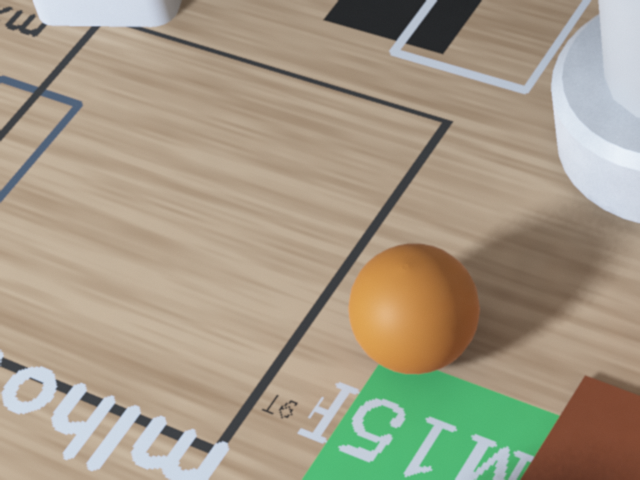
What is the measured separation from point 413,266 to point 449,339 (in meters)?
0.026

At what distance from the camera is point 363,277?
2.026 ft

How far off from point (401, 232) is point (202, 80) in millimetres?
117

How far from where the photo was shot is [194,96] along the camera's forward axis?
741mm

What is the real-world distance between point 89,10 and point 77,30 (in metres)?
0.011

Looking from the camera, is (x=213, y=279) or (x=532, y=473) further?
(x=213, y=279)

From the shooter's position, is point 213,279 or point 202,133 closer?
point 213,279

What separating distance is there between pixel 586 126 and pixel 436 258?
0.077 m

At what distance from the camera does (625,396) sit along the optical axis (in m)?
0.612

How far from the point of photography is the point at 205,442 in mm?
632

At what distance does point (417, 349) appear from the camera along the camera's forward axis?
0.609 meters

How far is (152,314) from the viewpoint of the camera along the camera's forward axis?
2.204 ft

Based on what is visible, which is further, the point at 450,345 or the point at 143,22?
the point at 143,22

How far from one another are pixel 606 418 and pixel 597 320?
0.139ft

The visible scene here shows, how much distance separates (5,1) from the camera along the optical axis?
79.7 cm

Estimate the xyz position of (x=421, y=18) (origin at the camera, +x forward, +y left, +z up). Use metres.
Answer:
(0.748, -0.040, 0.087)

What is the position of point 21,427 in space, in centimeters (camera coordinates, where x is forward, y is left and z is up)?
(64.9, 10.1, -6.4)

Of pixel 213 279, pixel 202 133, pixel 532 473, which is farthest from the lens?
pixel 202 133

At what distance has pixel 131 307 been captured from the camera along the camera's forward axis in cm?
67.6

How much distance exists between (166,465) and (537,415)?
0.122 m

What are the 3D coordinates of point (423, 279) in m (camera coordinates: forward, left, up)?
(0.607, -0.033, -0.013)

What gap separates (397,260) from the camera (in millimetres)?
613

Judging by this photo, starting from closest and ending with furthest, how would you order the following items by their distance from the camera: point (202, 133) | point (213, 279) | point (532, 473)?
1. point (532, 473)
2. point (213, 279)
3. point (202, 133)
